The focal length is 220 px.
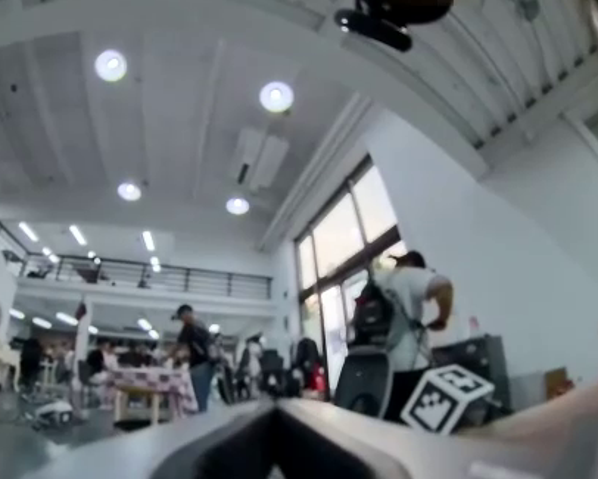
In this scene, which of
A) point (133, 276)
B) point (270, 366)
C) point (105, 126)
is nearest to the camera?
point (270, 366)

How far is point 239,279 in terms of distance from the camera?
6.425 meters

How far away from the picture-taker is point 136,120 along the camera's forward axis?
4344 mm

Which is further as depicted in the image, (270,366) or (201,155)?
(201,155)

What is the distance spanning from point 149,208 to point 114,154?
1.863 metres

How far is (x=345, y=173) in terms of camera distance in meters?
4.726

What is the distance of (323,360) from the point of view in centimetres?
410.6

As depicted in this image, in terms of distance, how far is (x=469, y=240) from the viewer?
213.3 cm

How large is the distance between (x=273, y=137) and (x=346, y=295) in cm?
353.4

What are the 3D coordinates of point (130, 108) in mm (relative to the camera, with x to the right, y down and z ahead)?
(-3658, -3241, 4086)

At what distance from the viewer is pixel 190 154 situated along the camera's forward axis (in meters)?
5.395

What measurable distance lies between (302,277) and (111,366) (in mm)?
4781

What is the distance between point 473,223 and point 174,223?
683.2 cm

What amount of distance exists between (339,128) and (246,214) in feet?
13.996

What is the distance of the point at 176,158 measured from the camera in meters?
5.400

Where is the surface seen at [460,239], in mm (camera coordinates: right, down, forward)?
(1759, -73, 2221)

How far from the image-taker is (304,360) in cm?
385.9

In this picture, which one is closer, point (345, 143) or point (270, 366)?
point (270, 366)

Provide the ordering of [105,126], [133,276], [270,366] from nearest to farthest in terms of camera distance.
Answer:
[270,366]
[105,126]
[133,276]

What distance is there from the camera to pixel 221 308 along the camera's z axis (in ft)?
17.821

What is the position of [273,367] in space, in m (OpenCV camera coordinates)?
(-0.434, 2.301, 3.517)

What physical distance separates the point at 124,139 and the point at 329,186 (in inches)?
203.93

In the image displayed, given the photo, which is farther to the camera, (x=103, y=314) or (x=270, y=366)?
(x=103, y=314)
